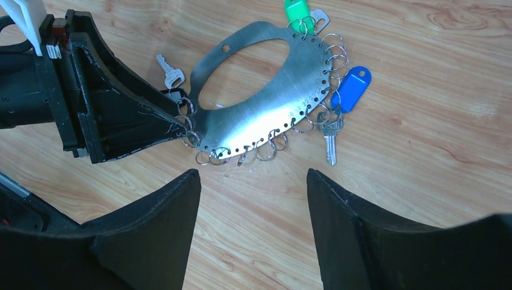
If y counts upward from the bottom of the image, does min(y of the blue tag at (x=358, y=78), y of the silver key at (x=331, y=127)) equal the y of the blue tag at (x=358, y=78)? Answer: no
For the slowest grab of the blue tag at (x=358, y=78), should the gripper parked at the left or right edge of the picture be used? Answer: left
